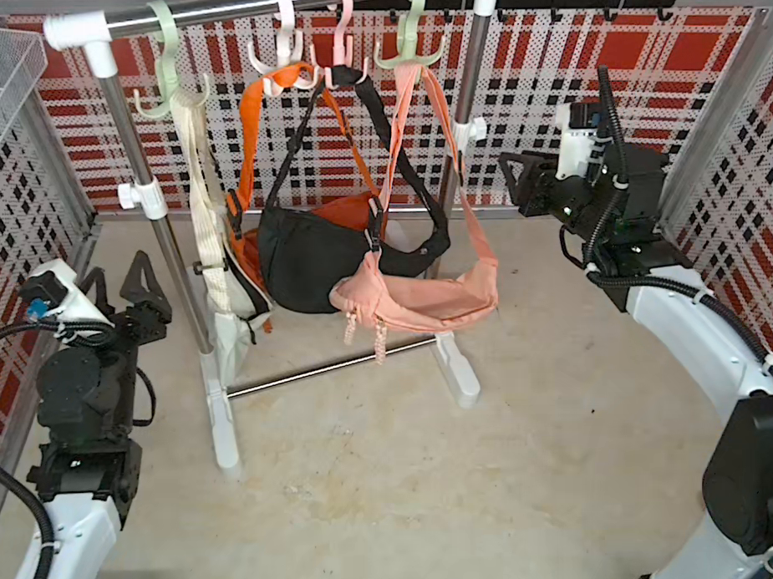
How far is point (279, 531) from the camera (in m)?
0.850
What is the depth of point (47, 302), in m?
0.596
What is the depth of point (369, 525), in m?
0.848
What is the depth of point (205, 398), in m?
0.937
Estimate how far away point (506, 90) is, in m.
1.079
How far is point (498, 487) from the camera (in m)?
0.887
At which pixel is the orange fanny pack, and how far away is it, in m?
(246, 238), 0.834 m
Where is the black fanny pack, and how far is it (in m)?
(303, 259), 0.834 m
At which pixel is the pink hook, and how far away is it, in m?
(343, 54), 0.650 m
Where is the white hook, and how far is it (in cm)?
(289, 45), 64.6 cm
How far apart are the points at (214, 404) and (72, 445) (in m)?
0.344
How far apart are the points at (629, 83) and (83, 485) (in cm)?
102.2
